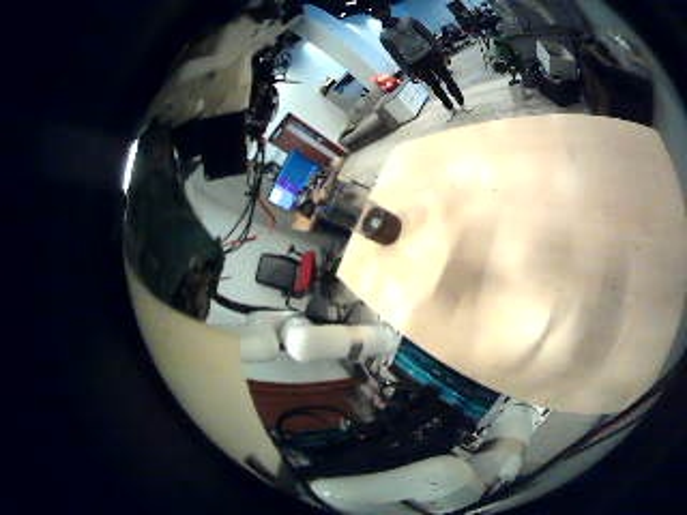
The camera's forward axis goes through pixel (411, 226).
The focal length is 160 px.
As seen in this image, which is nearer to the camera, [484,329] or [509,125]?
[484,329]

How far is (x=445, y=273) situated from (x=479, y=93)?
2.596 metres

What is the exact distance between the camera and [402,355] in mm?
416

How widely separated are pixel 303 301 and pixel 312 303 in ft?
1.978

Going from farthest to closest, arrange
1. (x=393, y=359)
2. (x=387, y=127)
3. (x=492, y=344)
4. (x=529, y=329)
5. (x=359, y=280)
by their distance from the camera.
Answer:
1. (x=387, y=127)
2. (x=359, y=280)
3. (x=393, y=359)
4. (x=492, y=344)
5. (x=529, y=329)

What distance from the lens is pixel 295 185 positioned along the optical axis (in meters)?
1.508

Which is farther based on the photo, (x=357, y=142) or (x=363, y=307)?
(x=357, y=142)

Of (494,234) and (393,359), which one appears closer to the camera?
(494,234)

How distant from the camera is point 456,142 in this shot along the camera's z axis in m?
0.557

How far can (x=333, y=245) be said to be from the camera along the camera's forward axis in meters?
2.345

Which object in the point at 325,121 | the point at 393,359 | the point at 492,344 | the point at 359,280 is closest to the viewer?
the point at 492,344

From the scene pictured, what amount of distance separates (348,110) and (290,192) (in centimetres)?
337.5

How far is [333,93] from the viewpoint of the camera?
299.9 centimetres

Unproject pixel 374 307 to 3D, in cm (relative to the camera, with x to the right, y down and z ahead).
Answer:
(-12.6, 27.0, 49.4)

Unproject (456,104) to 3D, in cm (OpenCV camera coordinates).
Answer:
(64.5, -181.3, 196.2)

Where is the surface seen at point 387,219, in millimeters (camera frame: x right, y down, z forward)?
(-80, -22, 512)

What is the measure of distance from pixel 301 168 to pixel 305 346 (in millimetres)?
1797

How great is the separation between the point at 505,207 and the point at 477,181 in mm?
122

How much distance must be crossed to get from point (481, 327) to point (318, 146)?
449.0cm

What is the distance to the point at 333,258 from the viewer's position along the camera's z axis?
7.282 feet

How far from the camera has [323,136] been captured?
3.265 metres

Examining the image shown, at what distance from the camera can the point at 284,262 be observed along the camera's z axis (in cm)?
167.6

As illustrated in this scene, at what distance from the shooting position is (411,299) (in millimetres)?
427
